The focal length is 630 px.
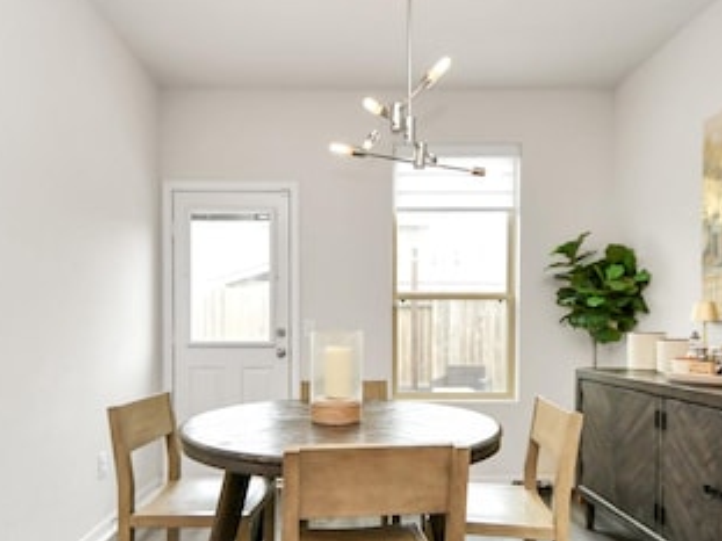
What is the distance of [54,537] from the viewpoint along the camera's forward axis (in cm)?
265

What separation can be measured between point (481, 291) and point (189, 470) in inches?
96.4

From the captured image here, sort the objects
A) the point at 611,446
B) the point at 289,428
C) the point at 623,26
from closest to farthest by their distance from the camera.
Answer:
1. the point at 289,428
2. the point at 611,446
3. the point at 623,26

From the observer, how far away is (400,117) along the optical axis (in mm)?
2482

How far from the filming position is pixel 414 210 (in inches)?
176

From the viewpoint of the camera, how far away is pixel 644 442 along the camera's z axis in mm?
2741

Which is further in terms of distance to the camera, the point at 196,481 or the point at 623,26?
the point at 623,26

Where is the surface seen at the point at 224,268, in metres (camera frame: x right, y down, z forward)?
(-0.96, 0.00, 4.40)

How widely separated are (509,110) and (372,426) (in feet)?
10.0

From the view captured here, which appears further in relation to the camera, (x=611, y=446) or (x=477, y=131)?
(x=477, y=131)

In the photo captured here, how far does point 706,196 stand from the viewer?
3.30 m

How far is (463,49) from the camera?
387 centimetres

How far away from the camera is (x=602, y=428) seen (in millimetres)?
3114

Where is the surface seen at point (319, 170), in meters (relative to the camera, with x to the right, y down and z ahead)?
(-0.29, -0.67, 4.43)

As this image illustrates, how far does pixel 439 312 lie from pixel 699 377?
81.9 inches

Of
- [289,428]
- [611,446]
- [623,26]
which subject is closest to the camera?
[289,428]

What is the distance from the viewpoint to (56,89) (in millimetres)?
2890

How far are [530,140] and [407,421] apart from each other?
288 cm

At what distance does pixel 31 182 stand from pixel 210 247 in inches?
72.2

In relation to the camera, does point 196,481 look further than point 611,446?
No

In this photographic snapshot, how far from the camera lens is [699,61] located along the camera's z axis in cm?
346

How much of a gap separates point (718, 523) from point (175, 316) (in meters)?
3.41

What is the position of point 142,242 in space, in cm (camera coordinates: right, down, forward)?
(-140, -16, 402)
